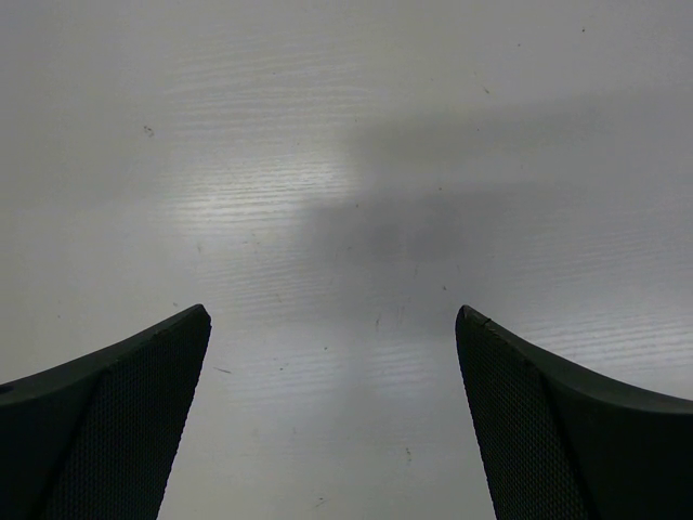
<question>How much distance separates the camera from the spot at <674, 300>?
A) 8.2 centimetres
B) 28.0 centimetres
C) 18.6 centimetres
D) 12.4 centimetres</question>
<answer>B</answer>
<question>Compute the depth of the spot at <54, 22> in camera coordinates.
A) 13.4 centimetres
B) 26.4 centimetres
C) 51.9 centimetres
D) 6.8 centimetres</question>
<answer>B</answer>
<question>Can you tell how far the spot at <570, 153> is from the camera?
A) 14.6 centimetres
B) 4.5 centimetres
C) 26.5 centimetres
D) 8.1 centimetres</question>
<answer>C</answer>
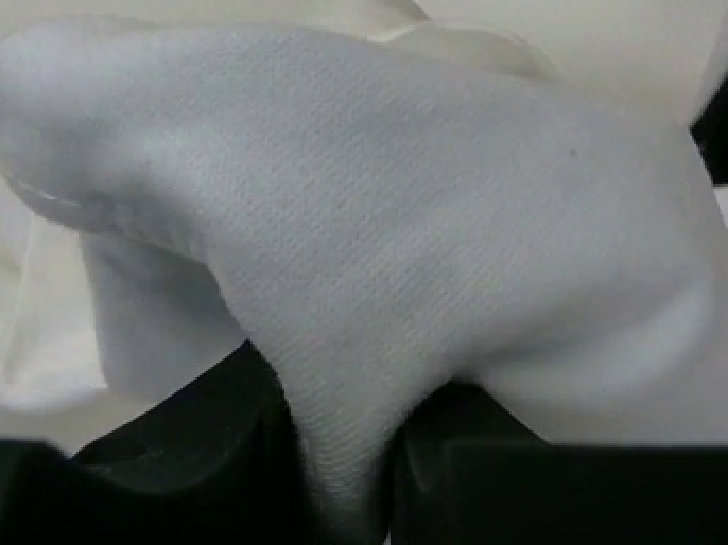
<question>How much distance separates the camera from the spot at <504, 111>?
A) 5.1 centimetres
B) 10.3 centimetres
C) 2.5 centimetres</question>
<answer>B</answer>
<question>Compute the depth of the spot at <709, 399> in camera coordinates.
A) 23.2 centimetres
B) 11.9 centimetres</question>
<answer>B</answer>
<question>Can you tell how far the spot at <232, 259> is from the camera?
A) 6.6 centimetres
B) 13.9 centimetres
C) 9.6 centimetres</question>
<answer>C</answer>
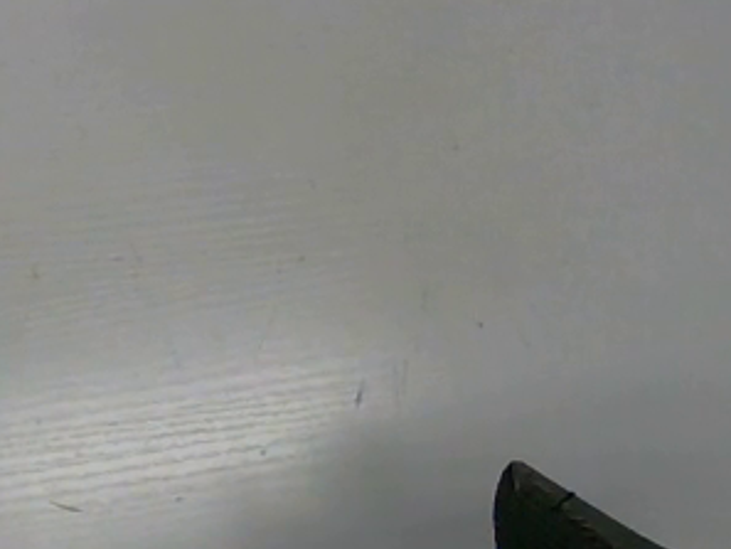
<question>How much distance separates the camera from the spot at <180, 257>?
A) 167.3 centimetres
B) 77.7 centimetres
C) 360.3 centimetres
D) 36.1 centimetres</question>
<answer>D</answer>
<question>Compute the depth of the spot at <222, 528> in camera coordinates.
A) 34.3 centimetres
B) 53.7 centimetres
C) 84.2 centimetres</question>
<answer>A</answer>
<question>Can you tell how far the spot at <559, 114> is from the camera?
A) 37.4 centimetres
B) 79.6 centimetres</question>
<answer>A</answer>
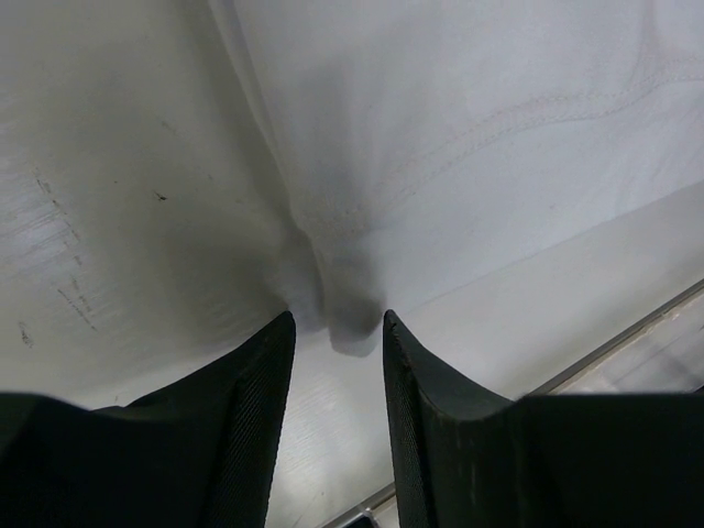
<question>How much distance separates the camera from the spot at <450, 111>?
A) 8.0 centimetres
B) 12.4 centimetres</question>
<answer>B</answer>
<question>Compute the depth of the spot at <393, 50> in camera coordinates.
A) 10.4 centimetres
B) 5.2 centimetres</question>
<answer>A</answer>
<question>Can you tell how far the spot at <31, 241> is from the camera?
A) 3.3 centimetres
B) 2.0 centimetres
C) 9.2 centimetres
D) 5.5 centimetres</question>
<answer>C</answer>
